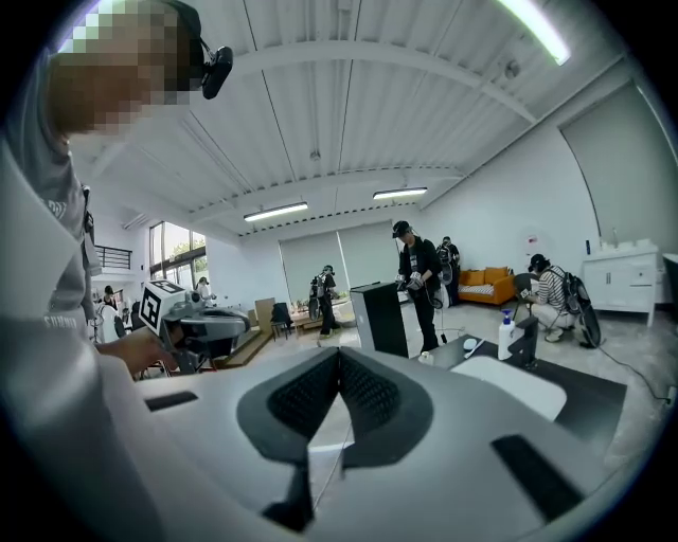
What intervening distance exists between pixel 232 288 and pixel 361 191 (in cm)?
424.3

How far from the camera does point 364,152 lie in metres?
1.989

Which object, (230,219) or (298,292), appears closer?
(230,219)

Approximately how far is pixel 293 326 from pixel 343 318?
1.277 meters

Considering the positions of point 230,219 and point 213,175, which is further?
point 230,219

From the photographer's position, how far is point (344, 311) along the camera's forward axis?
145.37 inches

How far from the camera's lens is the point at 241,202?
2282 mm

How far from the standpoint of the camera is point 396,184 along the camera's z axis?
3.150 meters

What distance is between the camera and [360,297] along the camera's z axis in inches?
55.84

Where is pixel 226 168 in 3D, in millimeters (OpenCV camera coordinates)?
(-1468, -1272, 1599)

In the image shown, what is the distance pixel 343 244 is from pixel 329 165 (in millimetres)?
2535

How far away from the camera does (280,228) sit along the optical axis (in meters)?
4.296

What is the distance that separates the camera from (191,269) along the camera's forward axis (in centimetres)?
409.1

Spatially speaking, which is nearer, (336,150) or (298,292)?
(336,150)

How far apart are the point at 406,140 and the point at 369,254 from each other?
10.229 ft

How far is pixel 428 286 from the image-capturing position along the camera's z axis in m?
1.590

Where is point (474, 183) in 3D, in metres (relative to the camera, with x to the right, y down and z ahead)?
(2.745, -1.738, 2.502)

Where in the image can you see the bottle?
[507, 333]
